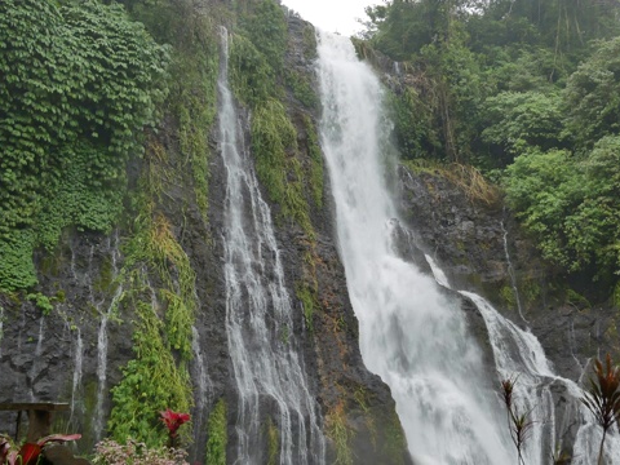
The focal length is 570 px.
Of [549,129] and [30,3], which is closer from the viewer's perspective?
[30,3]

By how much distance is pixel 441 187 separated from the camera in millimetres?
16335

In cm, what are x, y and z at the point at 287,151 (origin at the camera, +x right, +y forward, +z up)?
(-54, 1390, 197)

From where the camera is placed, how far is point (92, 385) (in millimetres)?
7952

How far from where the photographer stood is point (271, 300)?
35.5 feet

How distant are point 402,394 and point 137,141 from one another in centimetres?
693

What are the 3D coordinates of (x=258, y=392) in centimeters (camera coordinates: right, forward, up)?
(-84, 947, -264)

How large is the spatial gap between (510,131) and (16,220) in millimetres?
13680

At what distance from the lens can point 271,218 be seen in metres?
12.3

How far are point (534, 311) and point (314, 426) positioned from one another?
7016 millimetres

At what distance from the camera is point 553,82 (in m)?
20.0

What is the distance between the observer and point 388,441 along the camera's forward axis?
10064 millimetres

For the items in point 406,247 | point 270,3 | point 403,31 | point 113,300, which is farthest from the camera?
point 403,31

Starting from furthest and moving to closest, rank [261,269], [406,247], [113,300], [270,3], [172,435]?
[270,3] > [406,247] > [261,269] > [113,300] > [172,435]

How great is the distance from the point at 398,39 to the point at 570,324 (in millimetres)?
12368

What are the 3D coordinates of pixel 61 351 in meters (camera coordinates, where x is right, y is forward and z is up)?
(-3.38, 7.98, -1.63)

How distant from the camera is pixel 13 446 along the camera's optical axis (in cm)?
531

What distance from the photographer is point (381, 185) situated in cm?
1604

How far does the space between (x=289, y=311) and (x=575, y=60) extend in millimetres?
16064

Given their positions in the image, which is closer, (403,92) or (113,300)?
(113,300)

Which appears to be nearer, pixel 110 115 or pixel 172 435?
pixel 172 435

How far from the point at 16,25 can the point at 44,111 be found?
1.35 meters

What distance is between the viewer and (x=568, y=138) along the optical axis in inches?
649
